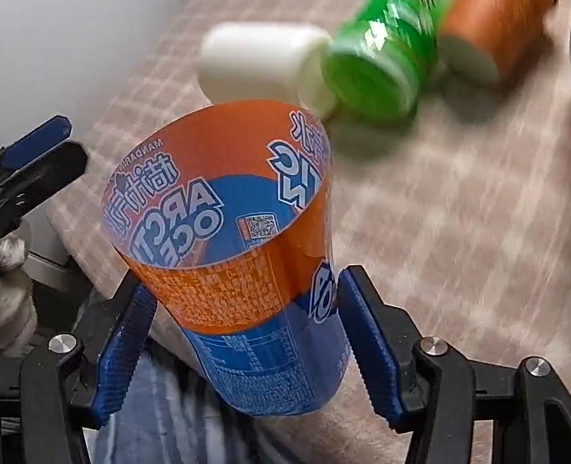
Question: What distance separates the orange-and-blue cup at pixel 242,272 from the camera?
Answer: approx. 81mm

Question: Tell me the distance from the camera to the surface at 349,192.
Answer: approx. 234mm

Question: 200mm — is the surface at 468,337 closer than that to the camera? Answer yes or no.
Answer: yes

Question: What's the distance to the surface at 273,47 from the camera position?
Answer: approx. 223mm

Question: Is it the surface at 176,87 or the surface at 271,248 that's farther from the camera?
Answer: the surface at 176,87

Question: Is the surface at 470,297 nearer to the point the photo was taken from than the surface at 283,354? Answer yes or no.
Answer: no

